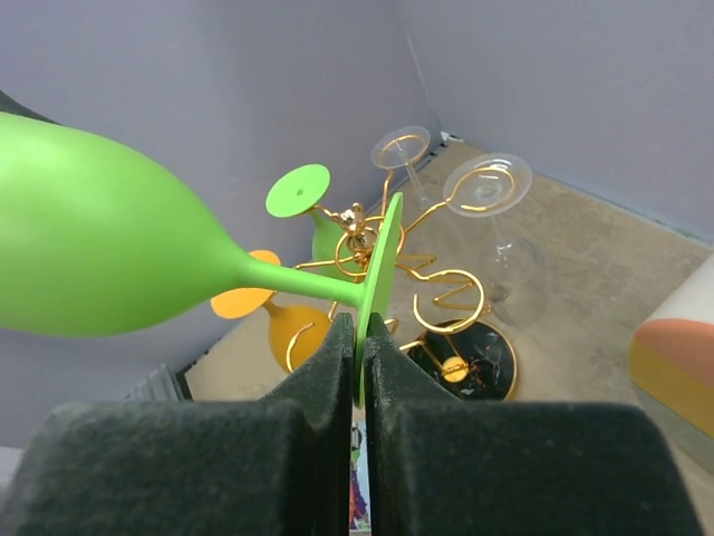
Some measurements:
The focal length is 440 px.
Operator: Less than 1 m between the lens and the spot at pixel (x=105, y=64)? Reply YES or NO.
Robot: YES
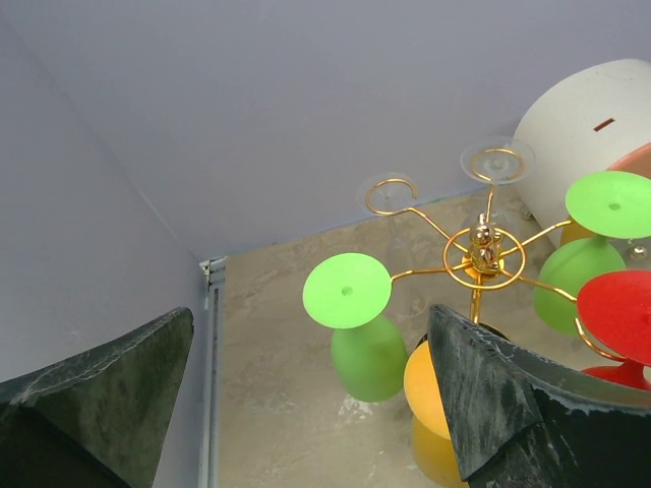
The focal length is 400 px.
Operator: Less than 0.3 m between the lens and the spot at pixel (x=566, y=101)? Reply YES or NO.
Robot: NO
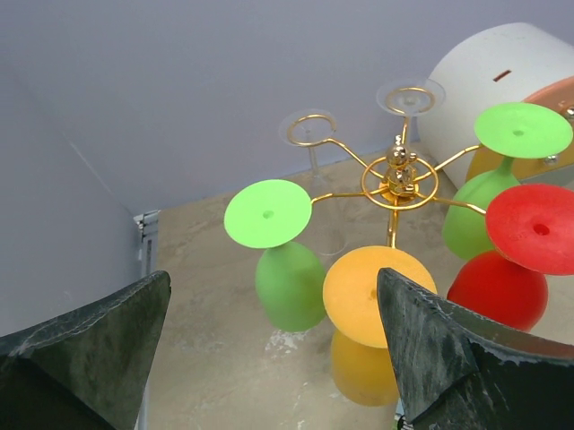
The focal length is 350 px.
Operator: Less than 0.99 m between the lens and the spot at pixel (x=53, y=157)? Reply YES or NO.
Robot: YES
